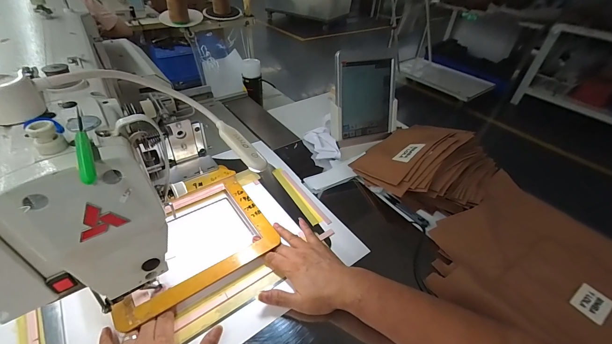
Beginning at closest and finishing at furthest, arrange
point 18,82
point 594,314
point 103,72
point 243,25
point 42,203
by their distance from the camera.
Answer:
point 42,203
point 18,82
point 103,72
point 594,314
point 243,25

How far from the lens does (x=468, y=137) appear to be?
537 mm

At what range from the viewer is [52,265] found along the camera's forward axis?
23.9cm

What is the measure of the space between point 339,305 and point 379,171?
0.930 ft

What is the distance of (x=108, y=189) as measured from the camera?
0.231 metres

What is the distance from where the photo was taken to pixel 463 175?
0.542 m

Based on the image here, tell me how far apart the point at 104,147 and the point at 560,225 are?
0.756 meters

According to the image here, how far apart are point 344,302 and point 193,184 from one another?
0.333m

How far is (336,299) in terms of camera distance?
0.369 meters

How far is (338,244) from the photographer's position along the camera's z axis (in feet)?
1.570

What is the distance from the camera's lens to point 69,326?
0.356 meters

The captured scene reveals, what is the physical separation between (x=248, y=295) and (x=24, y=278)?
0.246 m

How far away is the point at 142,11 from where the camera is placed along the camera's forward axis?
1.766 meters

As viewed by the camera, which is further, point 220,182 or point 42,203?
point 220,182

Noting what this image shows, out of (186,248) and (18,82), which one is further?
(186,248)

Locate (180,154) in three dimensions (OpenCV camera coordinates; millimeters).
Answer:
(-249, -35, 552)

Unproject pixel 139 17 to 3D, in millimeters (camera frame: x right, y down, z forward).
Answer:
(-1061, -984, 1771)

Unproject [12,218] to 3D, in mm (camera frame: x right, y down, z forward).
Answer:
(-211, 34, 201)

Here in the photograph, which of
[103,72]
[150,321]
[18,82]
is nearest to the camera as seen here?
[18,82]

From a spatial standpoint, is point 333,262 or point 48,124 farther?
point 333,262

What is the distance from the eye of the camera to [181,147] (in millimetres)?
540

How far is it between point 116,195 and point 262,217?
0.264m

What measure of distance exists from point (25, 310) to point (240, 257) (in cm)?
23.2
